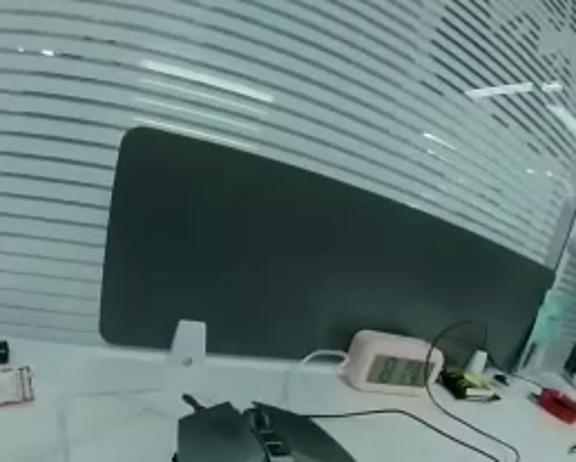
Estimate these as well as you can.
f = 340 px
The depth of the spot at (418, 168) is 51 cm.
The camera sees the spot at (195, 141) at a depth of 33 cm.
The depth of the spot at (34, 72) is 31 cm.
A string stretched from the spot at (34, 72) to the spot at (195, 141) would measure 20 cm.
In camera coordinates, the spot at (164, 349) has a depth of 36 cm.
The depth of the spot at (516, 56) is 55 cm.
The distance between the lens and the spot at (320, 306) is 42 cm.
